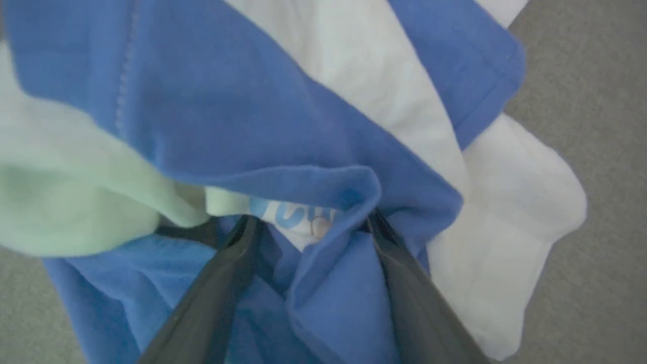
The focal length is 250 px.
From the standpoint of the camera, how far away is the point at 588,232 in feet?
0.395

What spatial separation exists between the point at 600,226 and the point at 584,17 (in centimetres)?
13.0

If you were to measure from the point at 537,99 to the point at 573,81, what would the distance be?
0.030 metres

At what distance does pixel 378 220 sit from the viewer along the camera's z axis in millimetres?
89

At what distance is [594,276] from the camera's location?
117 millimetres

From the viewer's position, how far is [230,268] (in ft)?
0.234

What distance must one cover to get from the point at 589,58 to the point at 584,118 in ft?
0.135

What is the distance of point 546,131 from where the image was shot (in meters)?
0.128

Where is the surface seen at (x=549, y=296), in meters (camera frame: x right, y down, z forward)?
(0.109, 0.057, 0.115)

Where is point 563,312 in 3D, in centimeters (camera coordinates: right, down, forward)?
(11.7, 6.5, 11.4)

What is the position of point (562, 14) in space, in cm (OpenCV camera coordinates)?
(14.8, -10.0, 14.4)

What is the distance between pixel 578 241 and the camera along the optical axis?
119 millimetres

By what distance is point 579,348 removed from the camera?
0.369 feet

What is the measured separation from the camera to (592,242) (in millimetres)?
120

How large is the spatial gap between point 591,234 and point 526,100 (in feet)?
0.249

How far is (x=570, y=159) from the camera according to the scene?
0.414 ft
